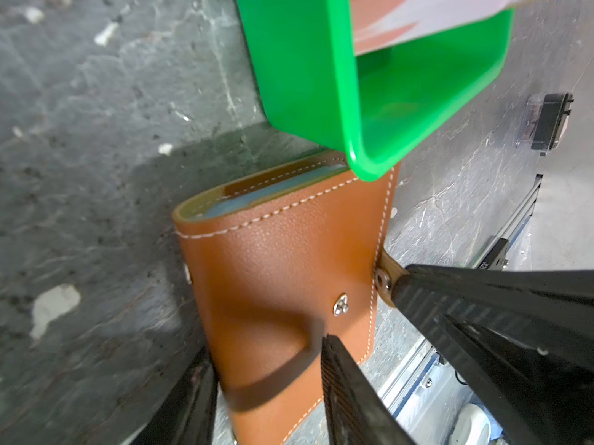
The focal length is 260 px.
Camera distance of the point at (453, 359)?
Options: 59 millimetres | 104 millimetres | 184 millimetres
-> 104 millimetres
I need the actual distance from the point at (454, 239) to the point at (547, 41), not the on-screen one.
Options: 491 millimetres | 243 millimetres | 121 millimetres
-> 243 millimetres
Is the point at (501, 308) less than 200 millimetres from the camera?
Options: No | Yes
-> Yes
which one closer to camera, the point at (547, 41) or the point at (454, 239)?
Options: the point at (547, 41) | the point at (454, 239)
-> the point at (454, 239)
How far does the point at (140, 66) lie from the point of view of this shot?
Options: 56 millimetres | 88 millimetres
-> 56 millimetres
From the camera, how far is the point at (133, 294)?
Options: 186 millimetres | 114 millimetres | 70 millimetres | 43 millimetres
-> 70 millimetres
